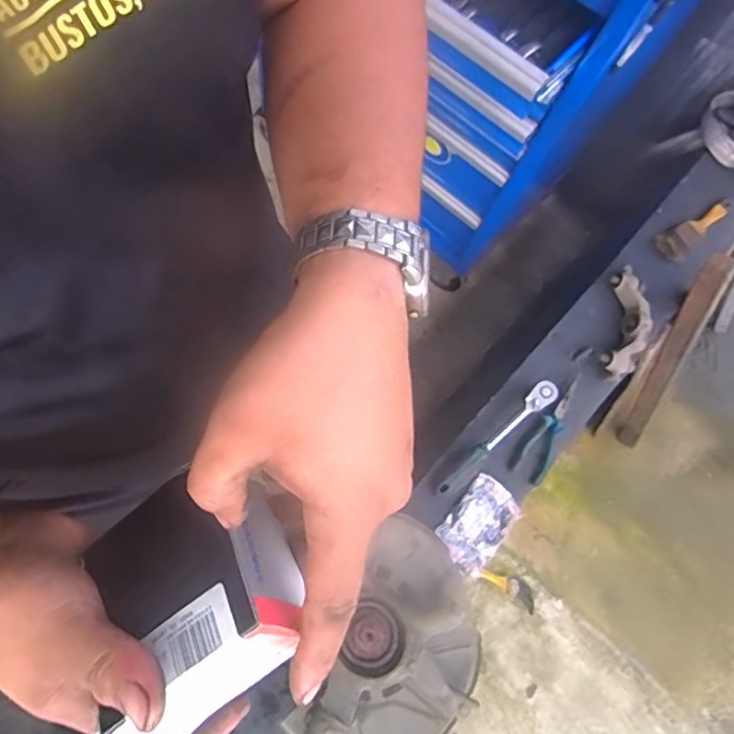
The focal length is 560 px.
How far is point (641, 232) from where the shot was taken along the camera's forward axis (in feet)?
3.62

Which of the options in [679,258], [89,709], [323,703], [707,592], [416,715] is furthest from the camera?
[707,592]

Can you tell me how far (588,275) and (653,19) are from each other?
32.06 inches

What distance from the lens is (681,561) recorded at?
1.47 m

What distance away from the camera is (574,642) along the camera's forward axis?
1.37 meters

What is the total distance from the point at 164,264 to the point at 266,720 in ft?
2.47

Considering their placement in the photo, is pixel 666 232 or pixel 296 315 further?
pixel 666 232

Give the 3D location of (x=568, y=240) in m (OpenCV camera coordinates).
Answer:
(0.509, -0.334, 1.520)

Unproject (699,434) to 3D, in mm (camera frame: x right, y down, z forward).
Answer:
(818, 158, 1553)

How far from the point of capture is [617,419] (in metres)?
1.46

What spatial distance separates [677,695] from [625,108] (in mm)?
1312

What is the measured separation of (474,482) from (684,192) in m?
0.70

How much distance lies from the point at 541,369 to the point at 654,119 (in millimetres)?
726

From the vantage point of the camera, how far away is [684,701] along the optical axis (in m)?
1.39

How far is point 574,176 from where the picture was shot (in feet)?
4.92

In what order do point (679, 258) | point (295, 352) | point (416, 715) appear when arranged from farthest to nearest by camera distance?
point (679, 258) > point (416, 715) > point (295, 352)

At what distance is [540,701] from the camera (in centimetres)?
132.4

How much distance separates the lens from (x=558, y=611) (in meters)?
1.37

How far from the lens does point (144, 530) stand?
12.41 inches

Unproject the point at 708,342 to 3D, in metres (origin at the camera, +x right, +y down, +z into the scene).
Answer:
(0.889, -0.077, 1.627)

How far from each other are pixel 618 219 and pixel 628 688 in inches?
41.42

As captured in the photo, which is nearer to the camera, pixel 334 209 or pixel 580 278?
pixel 334 209

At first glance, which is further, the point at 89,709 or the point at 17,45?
the point at 89,709
